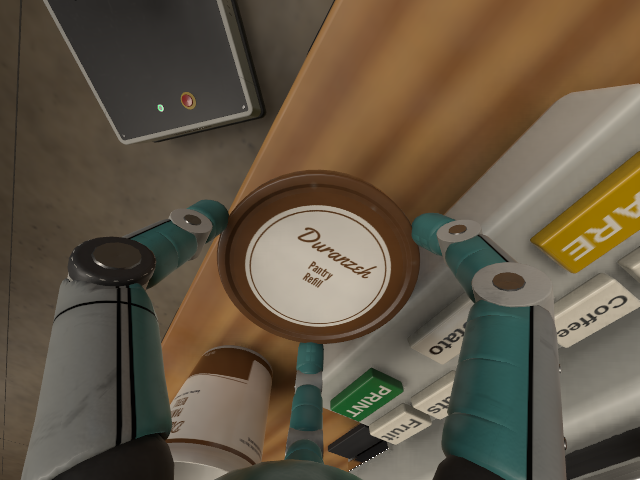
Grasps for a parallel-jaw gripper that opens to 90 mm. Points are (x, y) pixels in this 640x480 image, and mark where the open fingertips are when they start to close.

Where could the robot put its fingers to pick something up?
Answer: [[338, 380], [389, 403]]

